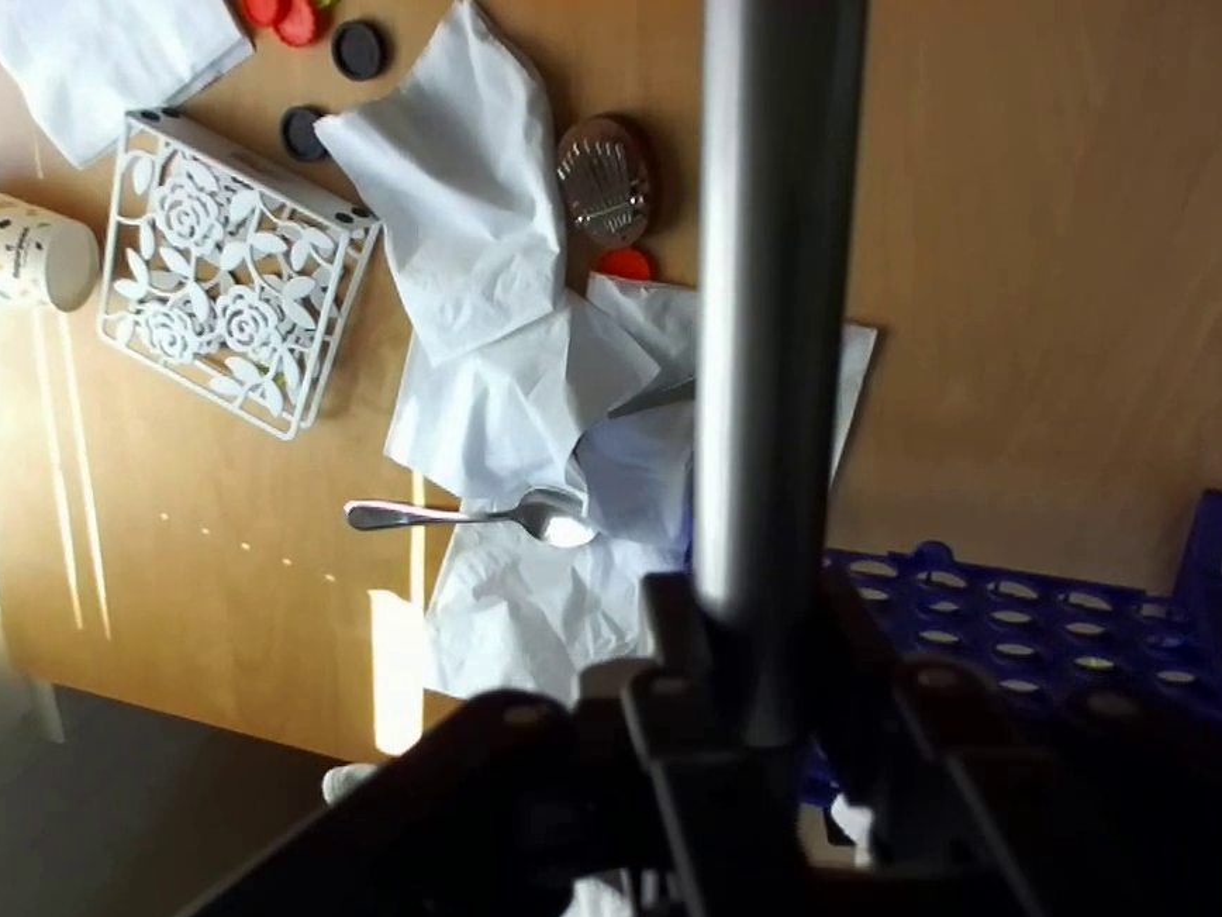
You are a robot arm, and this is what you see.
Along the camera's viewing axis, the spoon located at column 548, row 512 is 0.662 meters out.
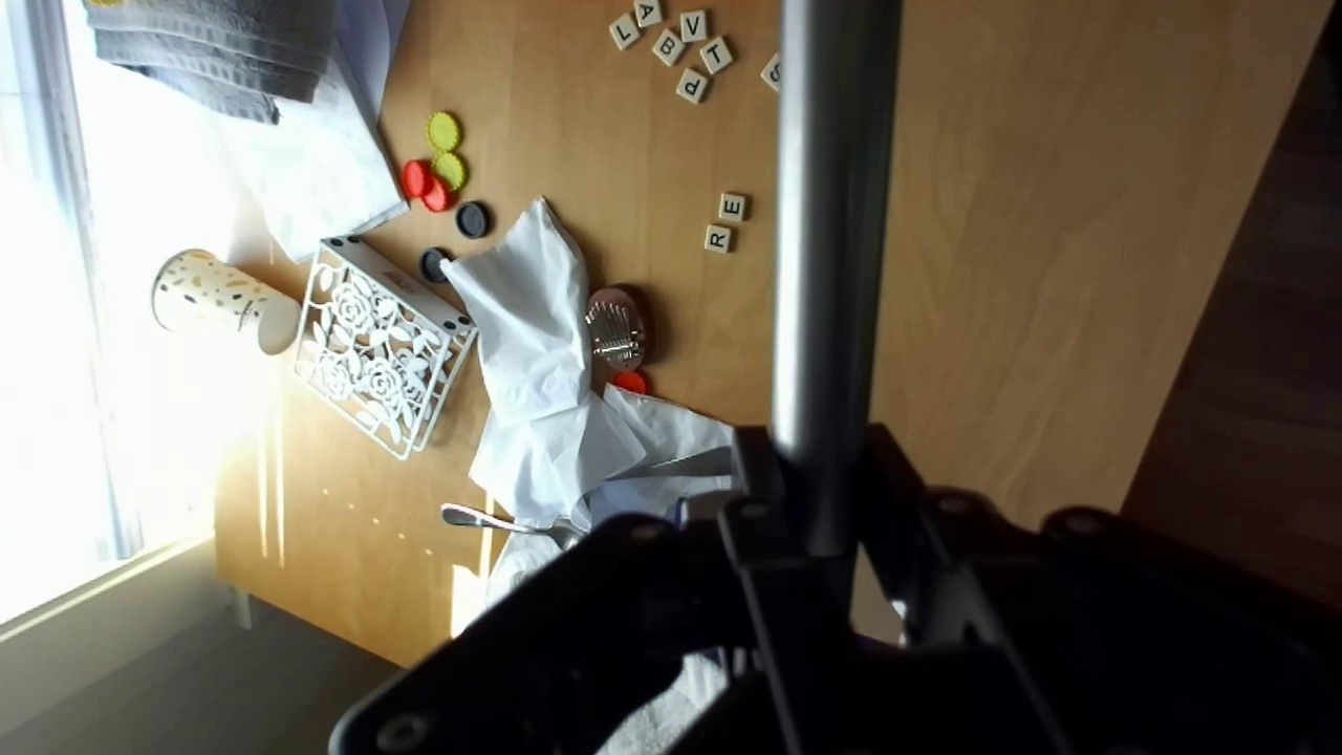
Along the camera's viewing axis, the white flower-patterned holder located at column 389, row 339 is 0.691 meters out.
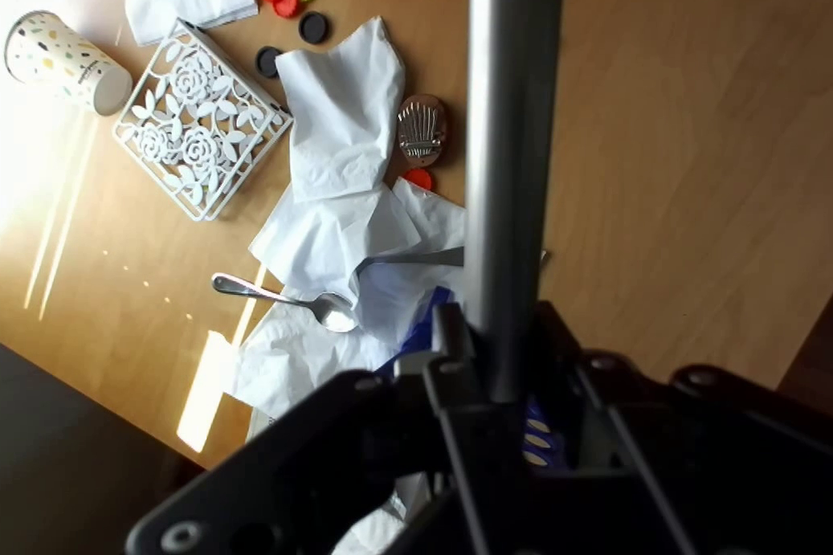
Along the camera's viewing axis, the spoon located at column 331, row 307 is 0.629 meters out.
